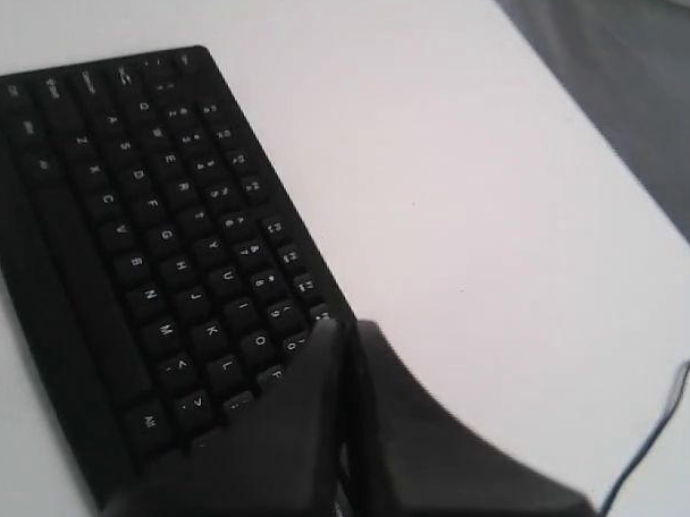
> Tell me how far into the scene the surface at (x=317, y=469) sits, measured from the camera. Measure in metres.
It's about 0.06 metres away.
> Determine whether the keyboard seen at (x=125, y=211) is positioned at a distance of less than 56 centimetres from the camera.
Yes.
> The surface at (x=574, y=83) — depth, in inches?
Roughly 40 inches.
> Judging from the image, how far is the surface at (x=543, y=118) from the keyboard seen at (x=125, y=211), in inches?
About 14 inches.
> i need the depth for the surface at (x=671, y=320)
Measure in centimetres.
About 42 centimetres.
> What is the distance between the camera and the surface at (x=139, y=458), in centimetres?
Depth: 24 centimetres.
